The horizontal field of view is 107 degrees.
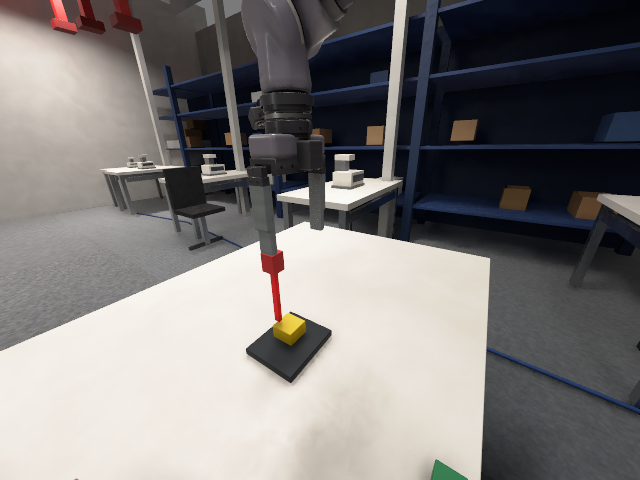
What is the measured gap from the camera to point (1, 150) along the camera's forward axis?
13.027ft

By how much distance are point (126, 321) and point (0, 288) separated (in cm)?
291.3

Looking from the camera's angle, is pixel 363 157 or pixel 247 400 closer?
pixel 247 400

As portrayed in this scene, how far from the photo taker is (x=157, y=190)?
18.438ft

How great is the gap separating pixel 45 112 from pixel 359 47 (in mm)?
5558

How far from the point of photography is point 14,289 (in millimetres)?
2155

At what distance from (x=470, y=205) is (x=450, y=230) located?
0.683 metres

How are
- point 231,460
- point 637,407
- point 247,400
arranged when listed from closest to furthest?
1. point 231,460
2. point 247,400
3. point 637,407

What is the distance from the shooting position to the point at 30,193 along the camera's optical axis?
14.156 feet

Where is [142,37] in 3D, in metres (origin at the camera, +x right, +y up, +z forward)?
(-3.838, 4.379, 5.172)

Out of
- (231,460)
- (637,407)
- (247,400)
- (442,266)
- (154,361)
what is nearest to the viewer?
(231,460)

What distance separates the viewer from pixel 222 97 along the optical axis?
205.93 inches

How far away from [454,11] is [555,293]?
8.509 feet

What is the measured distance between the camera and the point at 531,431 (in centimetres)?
104.0

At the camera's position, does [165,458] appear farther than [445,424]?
No

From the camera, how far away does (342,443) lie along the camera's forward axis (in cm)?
34.0

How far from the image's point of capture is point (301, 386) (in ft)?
1.383

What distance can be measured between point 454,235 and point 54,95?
7.167m

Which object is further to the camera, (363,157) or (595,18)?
(363,157)

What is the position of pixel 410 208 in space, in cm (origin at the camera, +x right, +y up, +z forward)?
(106.4, 37.0, 281.3)

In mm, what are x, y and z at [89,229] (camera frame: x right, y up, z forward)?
(-3579, 163, 3713)

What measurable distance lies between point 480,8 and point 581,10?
0.957 m

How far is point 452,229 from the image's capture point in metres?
3.433
